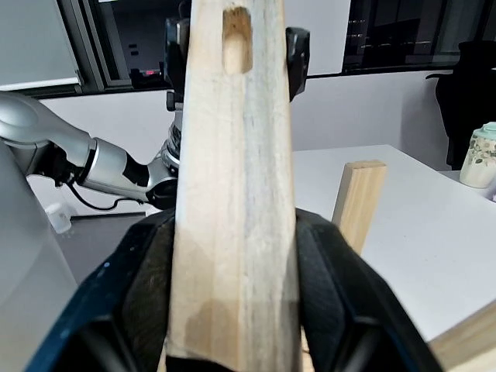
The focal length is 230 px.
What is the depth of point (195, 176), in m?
0.08
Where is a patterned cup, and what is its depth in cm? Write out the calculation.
Location: (482, 156)
Edge pixels: (477, 129), (477, 188)
Apparent size = 188 − 129 = 59 px
Actual size ≈ 14.8 cm
Distance from the camera = focal length × actual size / apparent size = 230 × 14.8 / 59 = 57.7 cm
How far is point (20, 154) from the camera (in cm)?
26.7
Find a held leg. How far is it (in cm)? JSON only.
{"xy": [232, 194], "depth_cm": 7.8}
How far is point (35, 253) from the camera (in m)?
0.27
